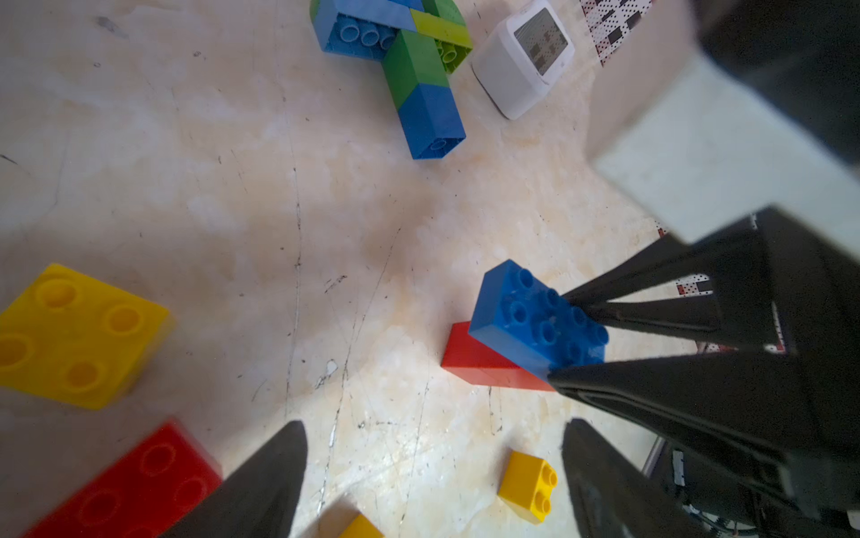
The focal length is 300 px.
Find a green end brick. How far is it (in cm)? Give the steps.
Location: (410, 64)
Edges: (385, 74), (439, 57)
Apparent span = sqrt((439 - 385)^2 + (74 - 57)^2) = 57 px
Physical span: about 4.3 cm
Depth = focal length * physical span / apparent span = 300 * 4.3 / 57 = 22.6 cm
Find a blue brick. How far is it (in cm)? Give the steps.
Location: (526, 323)
Edges: (515, 363), (558, 294)
Apparent span = sqrt((558 - 515)^2 + (363 - 294)^2) = 81 px
Physical span: about 3.5 cm
Depth = focal length * physical span / apparent span = 300 * 3.5 / 81 = 13.0 cm
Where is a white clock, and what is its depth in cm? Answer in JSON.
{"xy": [524, 57], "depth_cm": 28.1}
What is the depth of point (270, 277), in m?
0.159
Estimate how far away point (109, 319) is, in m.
0.093
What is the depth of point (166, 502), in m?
0.105
